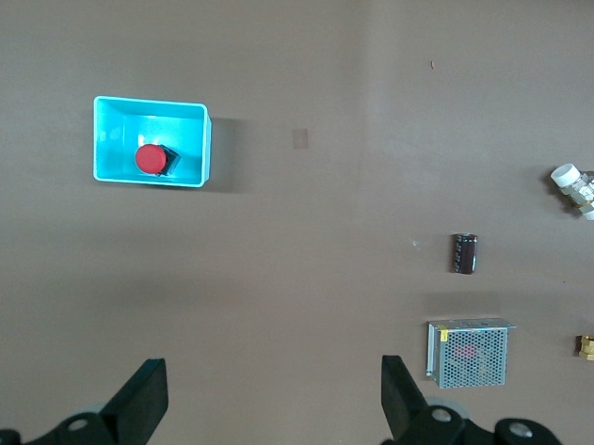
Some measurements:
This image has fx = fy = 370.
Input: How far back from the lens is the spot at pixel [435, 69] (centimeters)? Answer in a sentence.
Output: From the viewpoint of this photo, the spot at pixel [435, 69] is 55.6 cm away.
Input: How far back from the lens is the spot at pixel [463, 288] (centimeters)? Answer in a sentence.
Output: From the viewpoint of this photo, the spot at pixel [463, 288] is 60.0 cm away.
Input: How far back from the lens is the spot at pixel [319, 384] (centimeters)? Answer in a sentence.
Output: From the viewpoint of this photo, the spot at pixel [319, 384] is 60.6 cm away.
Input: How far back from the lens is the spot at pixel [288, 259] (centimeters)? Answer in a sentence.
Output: From the viewpoint of this photo, the spot at pixel [288, 259] is 57.9 cm away.
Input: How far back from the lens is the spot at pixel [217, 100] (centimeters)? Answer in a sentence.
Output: From the viewpoint of this photo, the spot at pixel [217, 100] is 54.6 cm away.
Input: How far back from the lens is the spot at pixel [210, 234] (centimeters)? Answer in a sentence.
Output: From the viewpoint of this photo, the spot at pixel [210, 234] is 56.8 cm away.
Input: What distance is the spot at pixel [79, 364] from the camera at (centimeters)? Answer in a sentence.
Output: The camera is separated from the spot at pixel [79, 364] by 58.1 cm.
